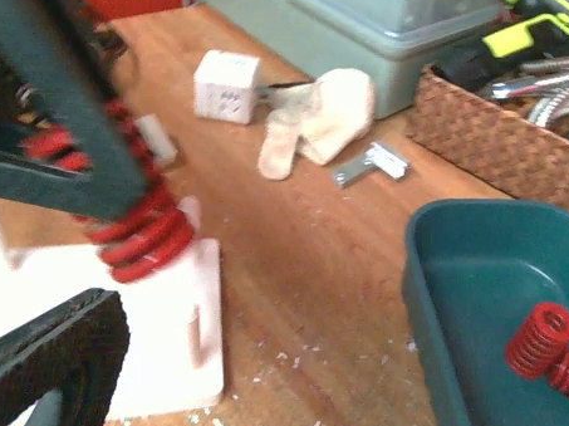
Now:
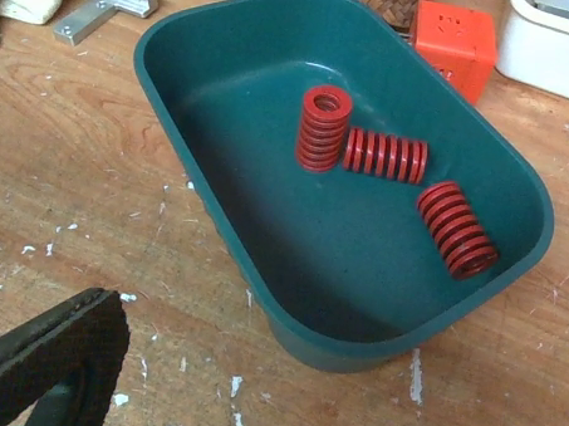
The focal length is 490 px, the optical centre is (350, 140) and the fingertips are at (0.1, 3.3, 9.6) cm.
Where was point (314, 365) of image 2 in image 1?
out of view
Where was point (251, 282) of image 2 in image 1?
out of view
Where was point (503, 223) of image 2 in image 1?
out of view
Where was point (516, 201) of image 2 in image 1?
out of view
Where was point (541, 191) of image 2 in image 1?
out of view
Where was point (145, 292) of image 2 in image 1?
out of view
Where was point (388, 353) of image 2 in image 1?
out of view
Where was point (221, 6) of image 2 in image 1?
[481, 203]
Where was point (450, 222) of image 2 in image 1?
out of view
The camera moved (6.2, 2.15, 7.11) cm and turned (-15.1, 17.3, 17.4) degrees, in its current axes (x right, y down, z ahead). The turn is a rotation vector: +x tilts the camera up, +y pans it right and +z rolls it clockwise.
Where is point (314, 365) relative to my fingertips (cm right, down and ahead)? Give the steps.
Same point in image 1: out of view, so can't triangulate
Estimated depth ≈ 22.9 cm
Right of the camera = (x - centre x) · depth / focal length = (314 - 350) · 22.9 / 490 = -1.7 cm
Down from the camera = (y - centre y) · depth / focal length = (365 - 140) · 22.9 / 490 = 10.5 cm
Offset = (right, down, depth) - fingertips = (-1.7, 10.5, 22.9) - (0.1, 3.3, 9.6) = (-1.8, 7.2, 13.3) cm
Between the fingers? no
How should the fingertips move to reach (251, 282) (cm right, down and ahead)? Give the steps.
Same point in image 1: out of view, so can't triangulate
Estimated depth ≈ 20.0 cm
Right of the camera = (x - centre x) · depth / focal length = (251 - 350) · 20.0 / 490 = -4.0 cm
Down from the camera = (y - centre y) · depth / focal length = (282 - 140) · 20.0 / 490 = 5.8 cm
Offset = (right, down, depth) - fingertips = (-4.0, 5.8, 20.0) - (0.1, 3.3, 9.6) = (-4.1, 2.5, 10.4) cm
Between the fingers? no
